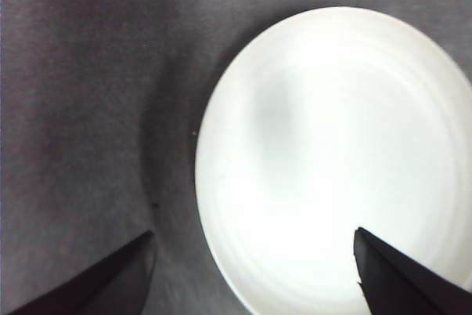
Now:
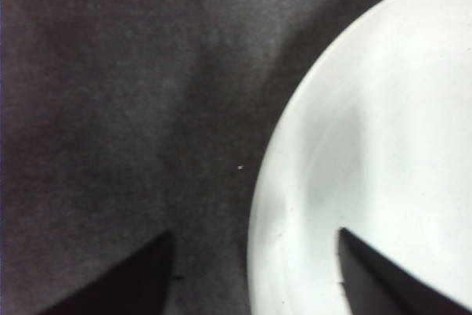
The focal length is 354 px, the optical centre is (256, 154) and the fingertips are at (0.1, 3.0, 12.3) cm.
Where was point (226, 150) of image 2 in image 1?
[184, 122]
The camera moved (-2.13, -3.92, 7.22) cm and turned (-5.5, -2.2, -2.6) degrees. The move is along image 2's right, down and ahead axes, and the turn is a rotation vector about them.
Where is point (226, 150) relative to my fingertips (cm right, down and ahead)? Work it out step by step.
Same point in image 1: (184, 122)
Lens distortion: small
With the camera's turn undone = (184, 122) rotated by (5.5, 2.2, 2.6) degrees = (199, 85)
Shift in y = 85 - 150 = -65 px
Pixels from centre = 85 - 154 = -69 px
Depth = (focal length · move down - pixels from centre · move ahead) / shift = (354 · (-3.92) - (-69) · 7.22) / (-65) = (-1387.68 - (-498.18)) / (-65) = -889.5 / (-65) = 13.7 cm
Right of the camera = (x - centre x) · depth / focal length = (226 - 256) · 13.7 / 354 = -1.2 cm
Down from the camera = (y - centre y) · depth / focal length = (150 - 154) · 13.7 / 354 = -0.2 cm
Offset = (right, down, depth) - fingertips = (-1.2, -0.2, 13.7) - (0.1, 3.0, 12.3) = (-1.3, -3.2, 1.4) cm
Between the fingers? no
